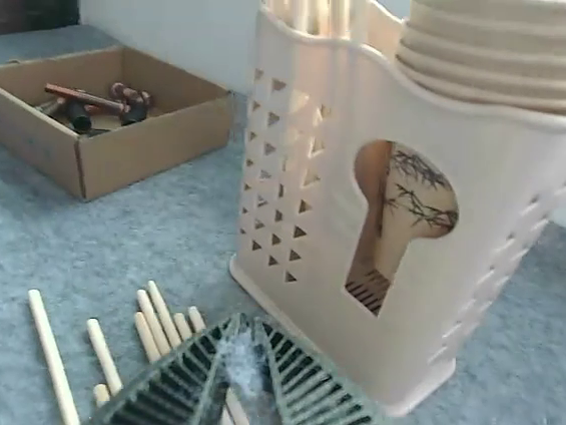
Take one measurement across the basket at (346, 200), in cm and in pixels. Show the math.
Physical size ≈ 14.0 cm
Edge pixels: (246, 135), (509, 277)
Size in pixels = √((509 − 246)² + (277 − 135)²) = 299 px
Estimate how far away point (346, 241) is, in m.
0.199
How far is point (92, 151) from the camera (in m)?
0.302
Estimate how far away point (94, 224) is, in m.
0.305
